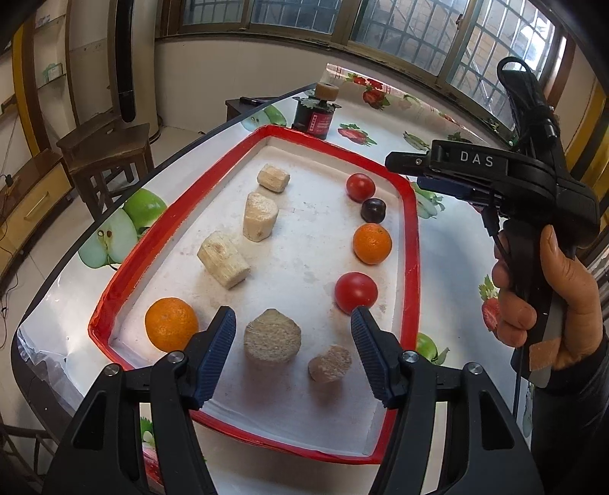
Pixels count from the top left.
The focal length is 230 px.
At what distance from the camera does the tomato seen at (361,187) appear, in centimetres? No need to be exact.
24 cm
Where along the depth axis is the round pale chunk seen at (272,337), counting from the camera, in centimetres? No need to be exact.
13 cm
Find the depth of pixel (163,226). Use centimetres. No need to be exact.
16 cm
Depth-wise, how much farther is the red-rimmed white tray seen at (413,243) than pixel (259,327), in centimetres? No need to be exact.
8 cm
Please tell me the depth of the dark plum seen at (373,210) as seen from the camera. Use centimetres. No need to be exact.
23 cm
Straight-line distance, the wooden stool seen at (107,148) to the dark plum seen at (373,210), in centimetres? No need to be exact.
106 cm
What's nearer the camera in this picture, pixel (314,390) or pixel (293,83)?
pixel (314,390)
